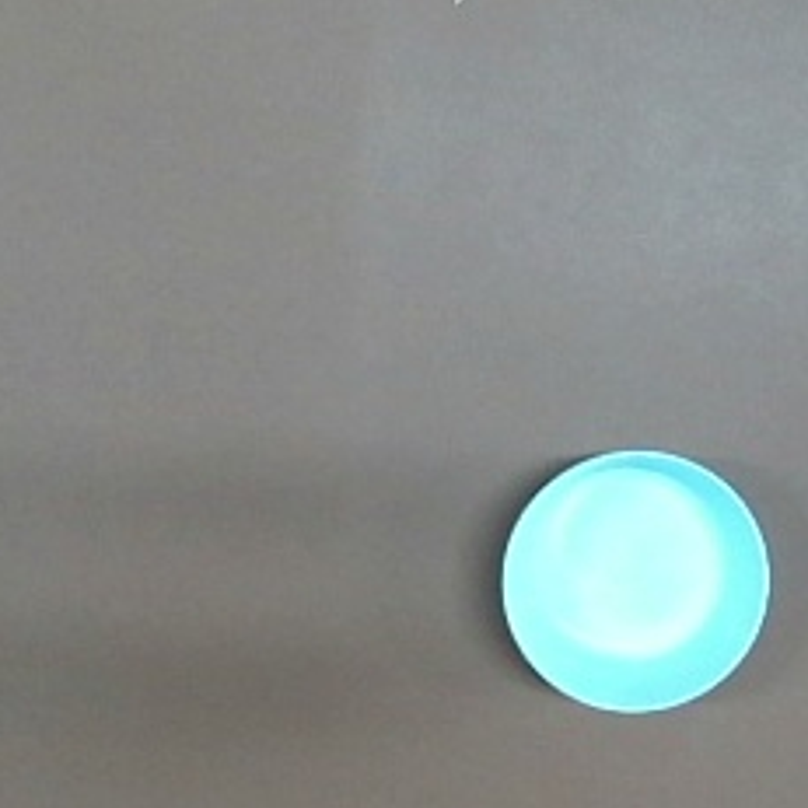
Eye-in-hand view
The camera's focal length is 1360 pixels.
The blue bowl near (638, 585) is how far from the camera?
0.64 meters
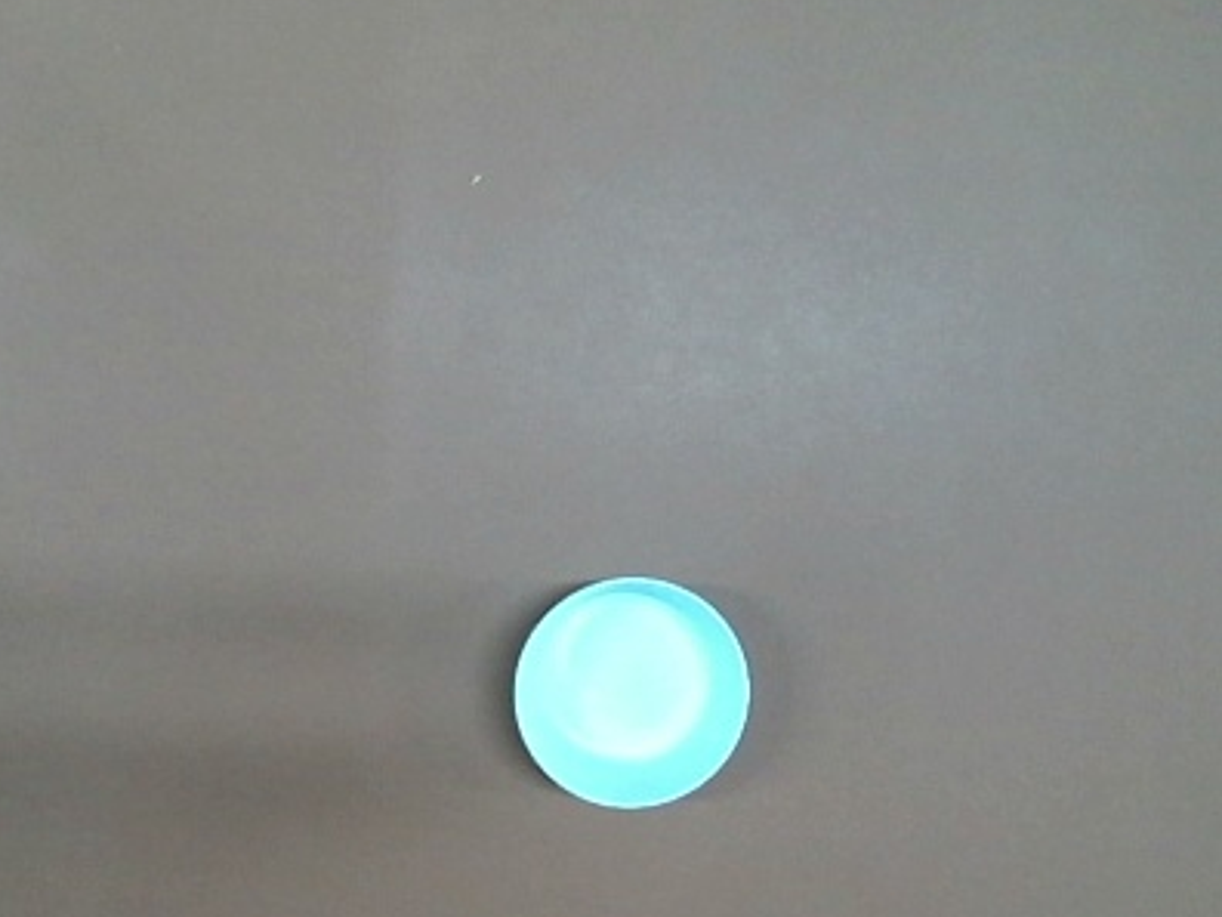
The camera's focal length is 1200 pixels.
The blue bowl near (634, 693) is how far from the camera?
0.64 meters
